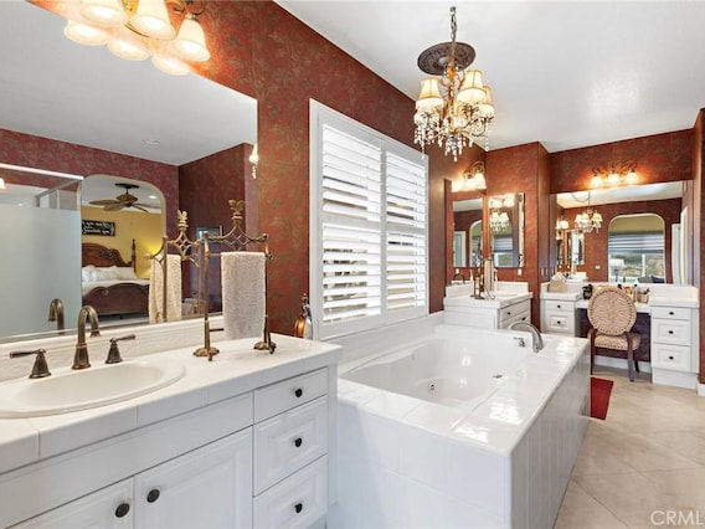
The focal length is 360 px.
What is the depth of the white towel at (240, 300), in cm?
148.9
